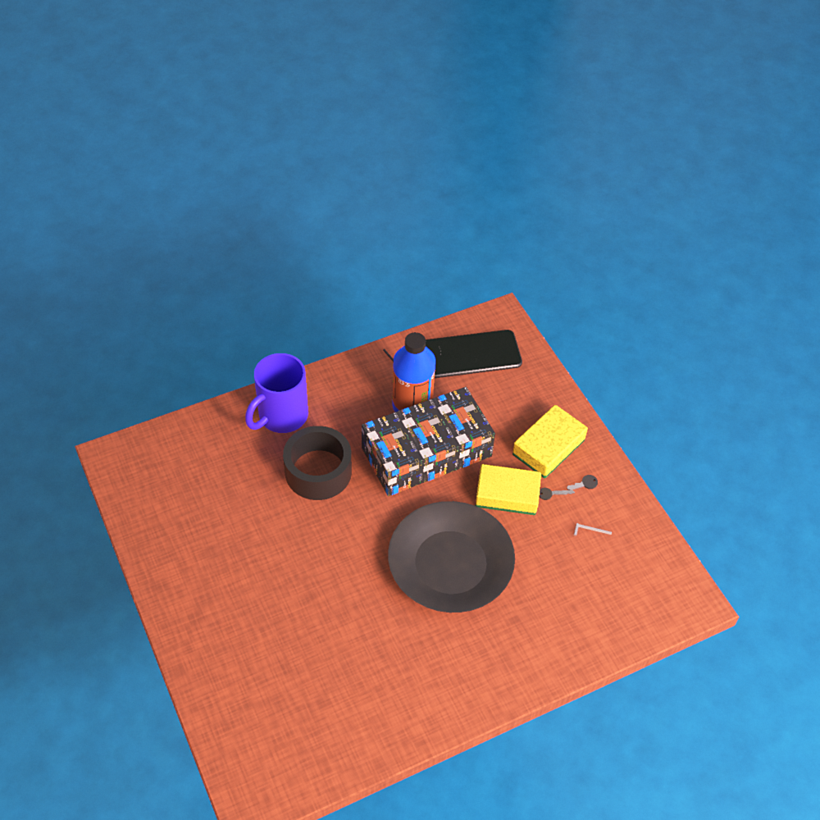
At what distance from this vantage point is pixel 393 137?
329.8 cm

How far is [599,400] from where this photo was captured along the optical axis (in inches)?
109.51

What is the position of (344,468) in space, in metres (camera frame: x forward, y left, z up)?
(1.714, 0.093, -0.083)

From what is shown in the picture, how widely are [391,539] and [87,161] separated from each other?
193.7 centimetres

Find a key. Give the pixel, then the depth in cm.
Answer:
(549, 493), 175.2 cm

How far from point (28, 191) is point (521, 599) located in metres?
2.052

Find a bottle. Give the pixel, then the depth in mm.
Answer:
(412,373), 1738 mm

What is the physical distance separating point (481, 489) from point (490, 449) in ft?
0.259

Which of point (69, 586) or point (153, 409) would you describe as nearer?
point (69, 586)

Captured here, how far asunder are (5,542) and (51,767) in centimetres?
51.0

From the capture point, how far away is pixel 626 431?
2.731 m

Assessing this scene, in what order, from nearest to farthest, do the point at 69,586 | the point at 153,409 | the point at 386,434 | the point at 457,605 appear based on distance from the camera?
the point at 457,605 < the point at 386,434 < the point at 69,586 < the point at 153,409

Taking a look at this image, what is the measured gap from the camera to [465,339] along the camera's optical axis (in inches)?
75.33

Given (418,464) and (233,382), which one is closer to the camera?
(418,464)

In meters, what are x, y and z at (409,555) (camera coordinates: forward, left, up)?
(1.679, 0.001, -0.203)

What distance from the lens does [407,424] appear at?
1.746 meters

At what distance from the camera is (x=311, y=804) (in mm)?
1479

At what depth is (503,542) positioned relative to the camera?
1.684 metres

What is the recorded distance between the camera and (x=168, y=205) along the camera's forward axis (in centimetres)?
312.0
